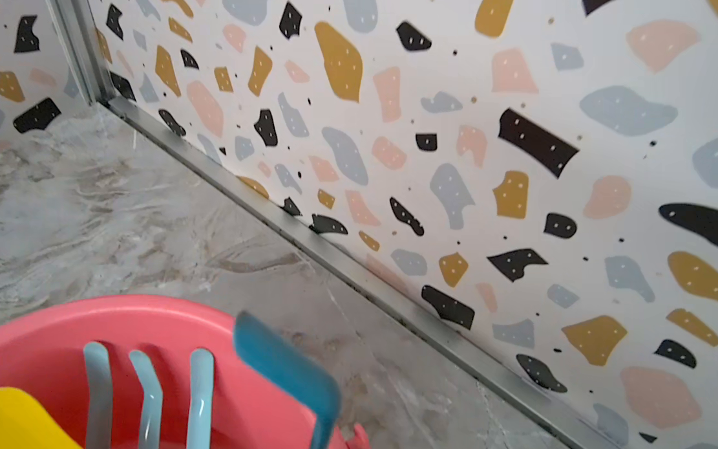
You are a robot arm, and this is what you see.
- Depth reading at the point at (x=442, y=173)?
- roughly 35.7cm
- How far apart are the point at (x=304, y=140) and the point at (x=393, y=202) in real space, point to point?
- roughly 10.4cm
- Who's closer to the camera, the point at (x=653, y=19) or the point at (x=526, y=99)?
- the point at (x=653, y=19)
- The point at (x=393, y=202) — depth?
- roughly 40.4cm
- The point at (x=345, y=328) is how far from the camera?
- roughly 41.3cm
- How long would a straight line from the point at (x=345, y=328) to the point at (x=34, y=272) be?
- roughly 30.0cm
- The point at (x=34, y=272): less than 76cm from camera? Return a boolean.
- true
- Where along the depth axis is the point at (x=304, y=140), counting from the camera?
- roughly 42.1cm
